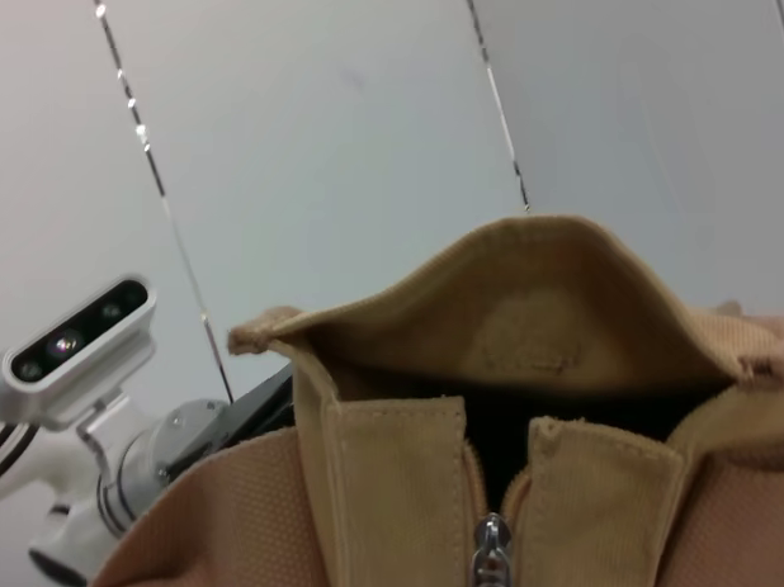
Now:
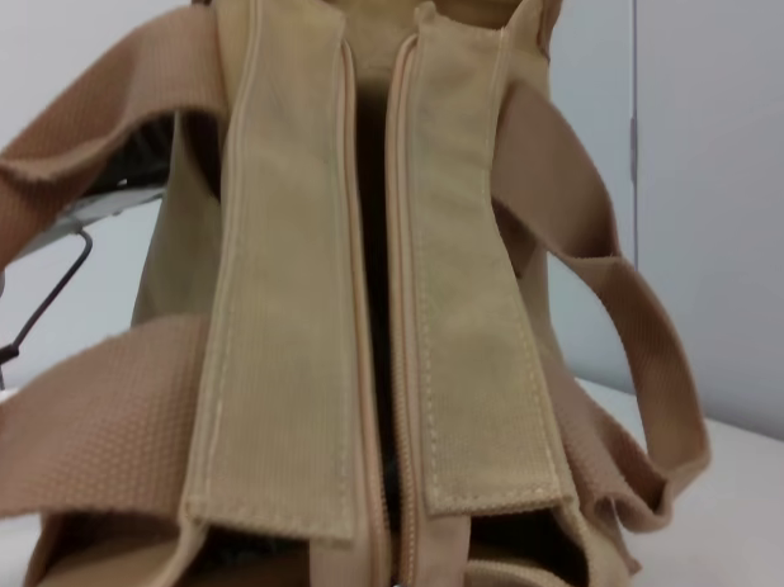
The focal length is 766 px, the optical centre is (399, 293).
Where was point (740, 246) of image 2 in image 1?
out of view
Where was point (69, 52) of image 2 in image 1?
[280, 198]
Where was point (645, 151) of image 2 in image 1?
out of view
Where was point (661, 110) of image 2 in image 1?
out of view
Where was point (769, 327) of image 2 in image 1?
out of view
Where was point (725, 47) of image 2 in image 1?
out of view
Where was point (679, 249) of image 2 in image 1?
out of view
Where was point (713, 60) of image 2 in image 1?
out of view
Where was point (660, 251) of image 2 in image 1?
out of view
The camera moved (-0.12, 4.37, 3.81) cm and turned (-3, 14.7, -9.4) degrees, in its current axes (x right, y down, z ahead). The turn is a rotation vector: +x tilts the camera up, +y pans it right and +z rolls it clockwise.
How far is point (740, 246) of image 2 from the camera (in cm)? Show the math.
Match in image 1: out of view, so can't triangulate
Estimated depth ~ 50.1 cm
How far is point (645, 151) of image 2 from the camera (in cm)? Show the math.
Match in image 1: out of view, so can't triangulate
Estimated depth ~ 54.9 cm
